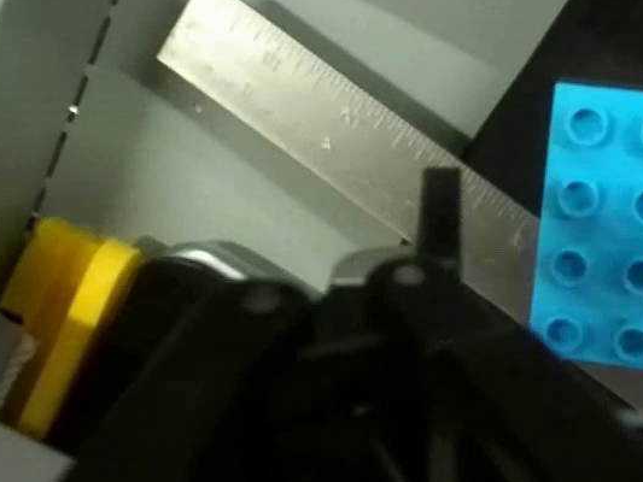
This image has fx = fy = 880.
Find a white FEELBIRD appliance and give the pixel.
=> This image doesn't seem to have a white FEELBIRD appliance in it.
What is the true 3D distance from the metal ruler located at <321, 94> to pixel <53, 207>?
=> The distance is about 3.9 inches.
